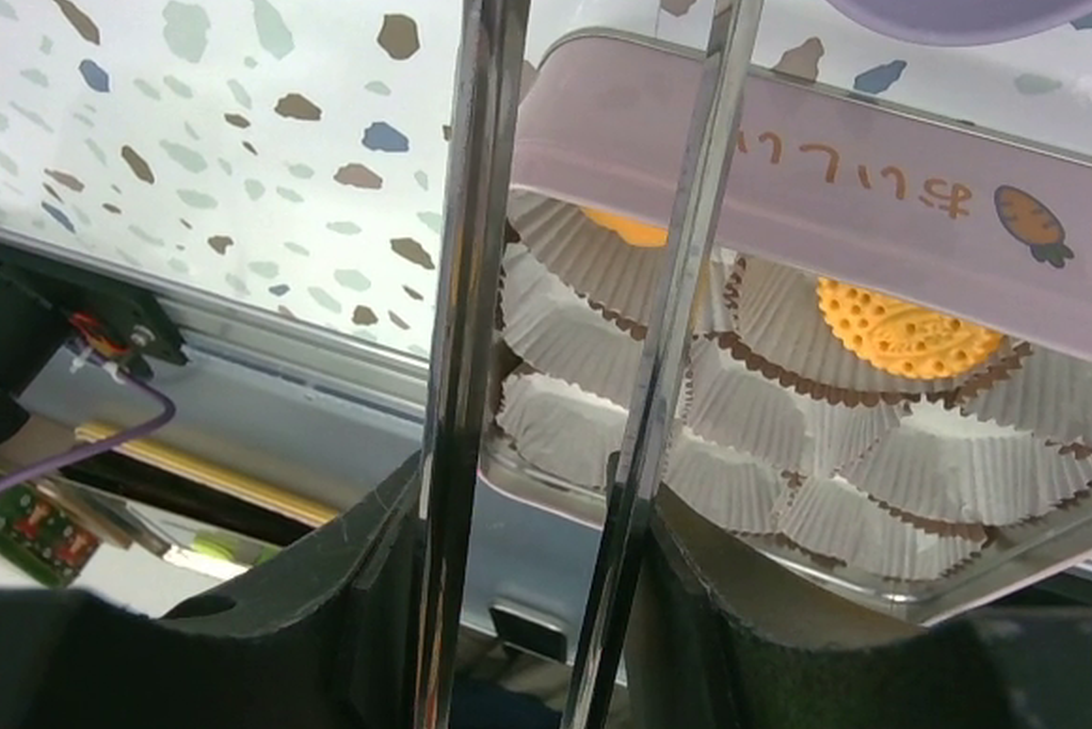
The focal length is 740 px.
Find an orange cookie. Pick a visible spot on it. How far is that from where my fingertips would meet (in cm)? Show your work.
Where the fingertips would meet: at (525, 464), depth ≈ 14.9 cm
Orange cookie: at (917, 343), depth ≈ 19.1 cm
Ahead = object depth - fingertip depth = 19.1 - 14.9 = 4.2 cm
Right of the fingertips ≈ 10.1 cm
Down from the fingertips ≈ -2.6 cm
Straight-line distance = √(ahead² + right² + down²) = √(4.2² + 10.1² + (-2.6)²) = 11.2 cm
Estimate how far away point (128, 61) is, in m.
0.258
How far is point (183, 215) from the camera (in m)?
0.334
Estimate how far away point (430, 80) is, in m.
0.217
